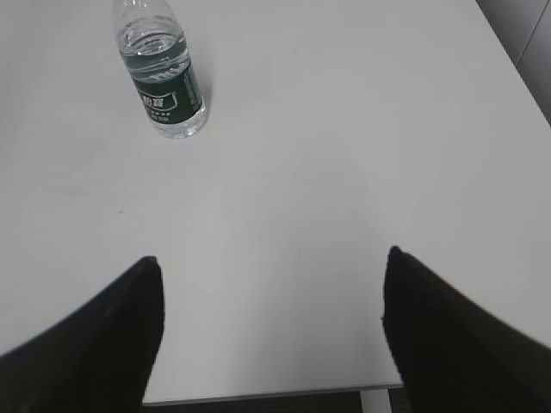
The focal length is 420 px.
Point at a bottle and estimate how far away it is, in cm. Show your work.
Pixel: (162, 72)
Edge pixels: (130, 74), (190, 57)
Size in pixels = √((190 - 130)² + (74 - 57)²) = 62 px
Real size ≈ 5.6 cm
Distance from the camera = focal length · real size / size in pixels = 420 · 5.6 / 62 = 37.9 cm
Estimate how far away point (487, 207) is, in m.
0.374
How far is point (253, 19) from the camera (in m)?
0.561
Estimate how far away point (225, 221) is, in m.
0.381
